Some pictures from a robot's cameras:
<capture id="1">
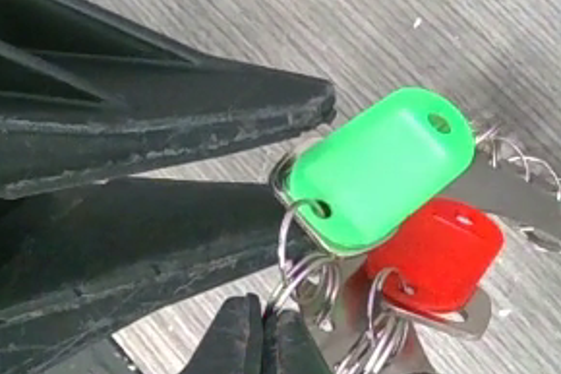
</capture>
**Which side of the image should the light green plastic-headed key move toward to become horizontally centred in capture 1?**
left

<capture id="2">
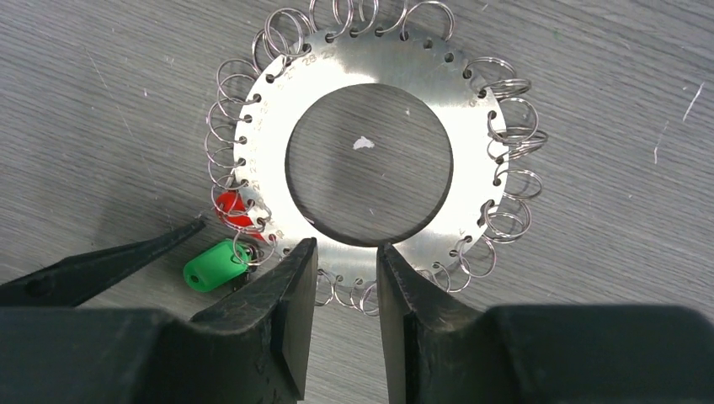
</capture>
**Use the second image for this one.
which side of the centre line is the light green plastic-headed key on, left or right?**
left

